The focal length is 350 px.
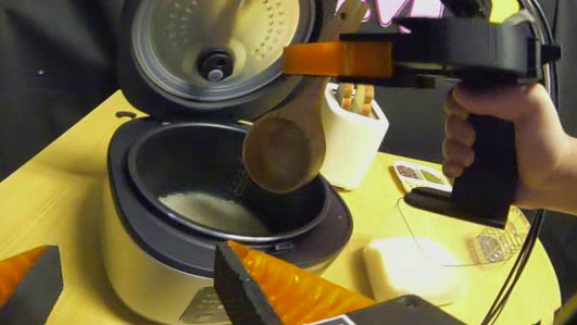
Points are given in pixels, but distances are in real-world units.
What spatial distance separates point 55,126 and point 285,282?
969 millimetres

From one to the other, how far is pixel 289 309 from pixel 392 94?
2.984 ft

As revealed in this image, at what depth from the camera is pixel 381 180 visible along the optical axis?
779mm

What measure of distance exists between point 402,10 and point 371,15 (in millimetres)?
100

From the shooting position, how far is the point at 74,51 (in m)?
0.719

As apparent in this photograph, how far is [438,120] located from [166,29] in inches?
36.13

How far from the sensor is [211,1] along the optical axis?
0.312 meters

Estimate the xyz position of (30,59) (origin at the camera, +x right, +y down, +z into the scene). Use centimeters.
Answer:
(-66.6, -29.8, 68.6)

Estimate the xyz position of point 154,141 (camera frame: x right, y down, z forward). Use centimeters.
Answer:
(-14.4, -2.4, 35.6)

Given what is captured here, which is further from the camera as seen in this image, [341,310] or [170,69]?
[170,69]

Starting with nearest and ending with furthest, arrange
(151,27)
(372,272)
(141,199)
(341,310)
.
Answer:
1. (341,310)
2. (141,199)
3. (151,27)
4. (372,272)

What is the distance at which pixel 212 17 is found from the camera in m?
0.329

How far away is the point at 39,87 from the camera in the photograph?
2.433ft

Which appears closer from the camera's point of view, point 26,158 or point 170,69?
point 170,69

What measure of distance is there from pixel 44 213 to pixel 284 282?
0.389 metres

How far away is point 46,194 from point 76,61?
21.13 inches

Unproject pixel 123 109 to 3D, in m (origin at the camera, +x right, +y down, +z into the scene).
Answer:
(-0.360, -0.129, 0.689)

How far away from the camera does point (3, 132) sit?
0.725 m

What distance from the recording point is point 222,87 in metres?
0.399

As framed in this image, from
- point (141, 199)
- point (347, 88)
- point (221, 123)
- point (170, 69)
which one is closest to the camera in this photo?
point (141, 199)

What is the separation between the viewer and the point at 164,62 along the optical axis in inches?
13.43

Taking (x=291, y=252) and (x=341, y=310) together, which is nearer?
(x=341, y=310)

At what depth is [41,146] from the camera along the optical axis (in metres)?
0.827
